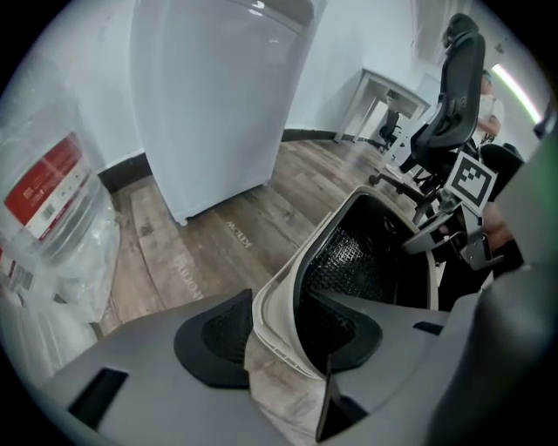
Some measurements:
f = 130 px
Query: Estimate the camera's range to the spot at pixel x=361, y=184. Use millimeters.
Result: 675 millimeters
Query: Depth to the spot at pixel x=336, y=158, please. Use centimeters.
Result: 82.1 centimeters
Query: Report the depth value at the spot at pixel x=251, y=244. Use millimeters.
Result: 294 millimeters
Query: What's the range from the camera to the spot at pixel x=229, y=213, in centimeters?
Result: 32.7 centimeters
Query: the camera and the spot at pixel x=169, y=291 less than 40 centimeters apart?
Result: yes
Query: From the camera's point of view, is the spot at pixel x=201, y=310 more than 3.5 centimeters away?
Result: yes
